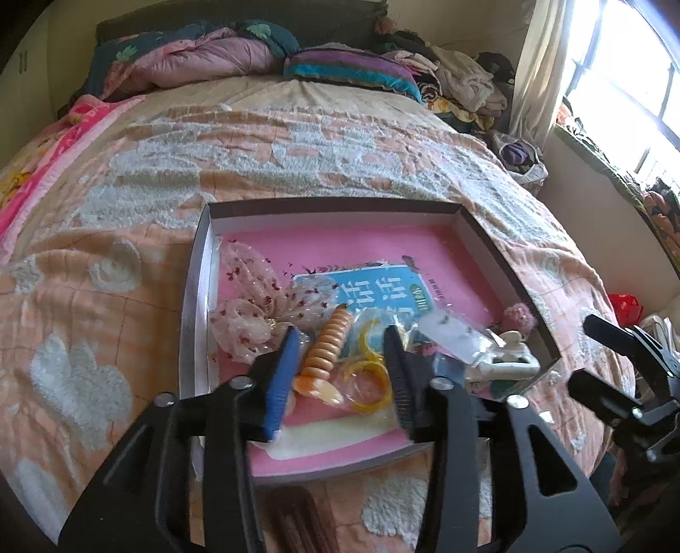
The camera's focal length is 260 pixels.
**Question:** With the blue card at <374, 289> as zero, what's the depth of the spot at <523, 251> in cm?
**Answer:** Around 8.3 centimeters deeper.

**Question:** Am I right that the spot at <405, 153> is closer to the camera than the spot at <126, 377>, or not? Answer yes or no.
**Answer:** no

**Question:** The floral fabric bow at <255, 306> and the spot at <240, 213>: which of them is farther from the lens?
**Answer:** The spot at <240, 213> is further away.

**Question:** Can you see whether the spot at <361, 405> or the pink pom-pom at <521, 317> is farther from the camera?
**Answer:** The pink pom-pom at <521, 317> is farther.

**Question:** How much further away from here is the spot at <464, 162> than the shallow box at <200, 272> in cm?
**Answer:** 33.4 centimeters.

